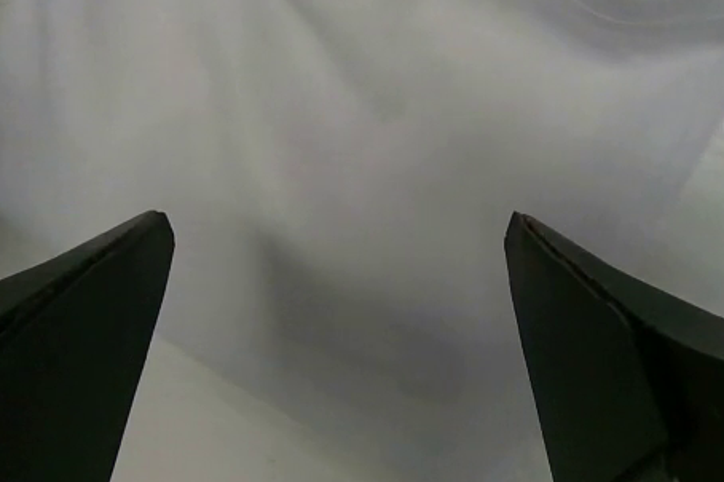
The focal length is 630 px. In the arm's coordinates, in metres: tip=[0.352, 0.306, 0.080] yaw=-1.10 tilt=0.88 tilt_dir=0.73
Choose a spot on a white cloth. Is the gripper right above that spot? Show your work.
White cloth: at (340, 18)
Spot straight below the gripper: (401, 202)
Gap right in the image ≈ -0.021 m
Gap up in the image ≈ 0.061 m
Image right, in the arm's axes = (cos(yaw), sin(yaw)) = (cos(-1.10), sin(-1.10)) = (0.454, -0.891)
Image up, in the arm's axes = (-sin(yaw), cos(yaw)) = (0.891, 0.454)
Move = gap right × image right + gap up × image up = -0.021 × (0.454, -0.891) + 0.061 × (0.891, 0.454) = (0.045, 0.046) m
Target = tip + move = (0.352, 0.306) + (0.045, 0.046) = (0.397, 0.352) m
Length of the move = √(0.045² + 0.046²) = 0.064 m
Lined up (within 0.02 m)? 0.064 ≥ 0.02, so no
